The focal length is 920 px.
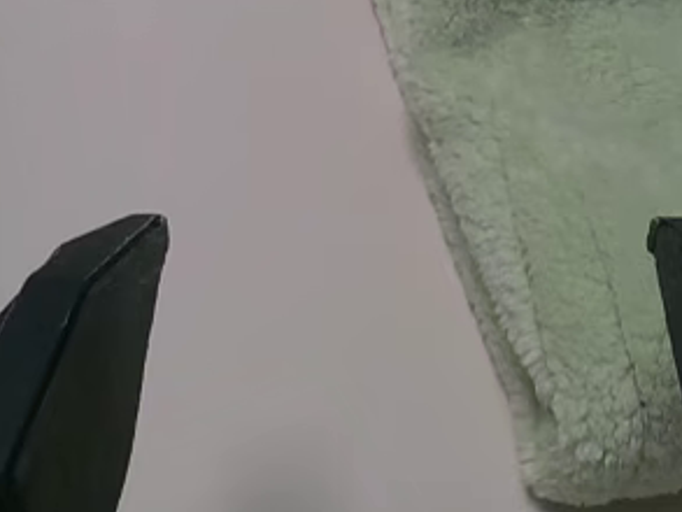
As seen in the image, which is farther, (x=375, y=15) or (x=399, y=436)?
(x=375, y=15)

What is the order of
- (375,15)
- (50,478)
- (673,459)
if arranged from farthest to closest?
(375,15) > (673,459) > (50,478)

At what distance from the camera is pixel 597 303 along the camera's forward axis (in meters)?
0.183

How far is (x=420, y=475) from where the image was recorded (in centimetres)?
17.9

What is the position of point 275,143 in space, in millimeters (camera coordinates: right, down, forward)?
(-16, -27, 221)

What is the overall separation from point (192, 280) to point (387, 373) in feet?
0.150

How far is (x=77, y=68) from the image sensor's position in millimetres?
228

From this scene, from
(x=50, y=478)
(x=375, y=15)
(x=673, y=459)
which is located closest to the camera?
(x=50, y=478)

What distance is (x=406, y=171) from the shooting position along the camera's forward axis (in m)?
0.220

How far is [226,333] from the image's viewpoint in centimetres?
19.1

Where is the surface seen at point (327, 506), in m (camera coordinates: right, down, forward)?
(-0.003, 0.046, 0.174)

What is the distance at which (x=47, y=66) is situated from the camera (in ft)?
0.745

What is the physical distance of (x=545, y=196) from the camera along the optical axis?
7.70 inches

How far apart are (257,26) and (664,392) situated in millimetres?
138

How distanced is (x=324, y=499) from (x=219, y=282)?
0.051 meters

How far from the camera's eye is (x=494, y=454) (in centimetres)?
18.3

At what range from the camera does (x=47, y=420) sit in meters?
0.085

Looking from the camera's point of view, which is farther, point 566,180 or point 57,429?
point 566,180

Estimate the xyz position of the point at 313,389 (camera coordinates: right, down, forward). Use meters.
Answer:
(-0.006, 0.026, 0.186)

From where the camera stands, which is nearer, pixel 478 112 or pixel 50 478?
pixel 50 478

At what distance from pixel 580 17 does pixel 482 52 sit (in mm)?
27

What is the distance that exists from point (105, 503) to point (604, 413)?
10.2 centimetres

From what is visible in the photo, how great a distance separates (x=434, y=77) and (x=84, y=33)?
0.093 metres
